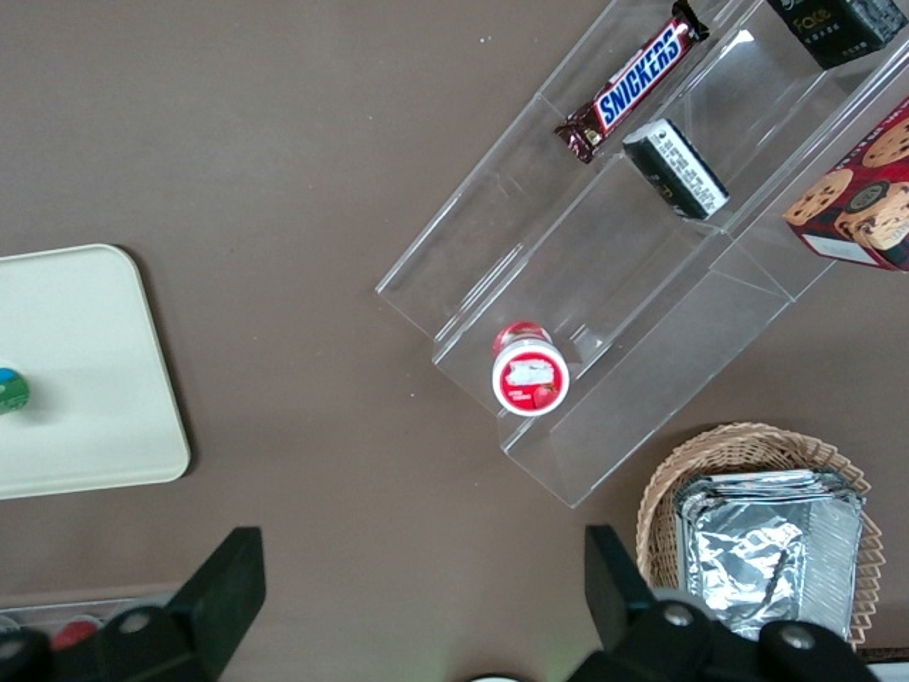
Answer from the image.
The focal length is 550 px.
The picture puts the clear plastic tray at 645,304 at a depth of 16 in.
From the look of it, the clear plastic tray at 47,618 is 26 in from the camera.
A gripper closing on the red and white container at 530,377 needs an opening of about 2 in.
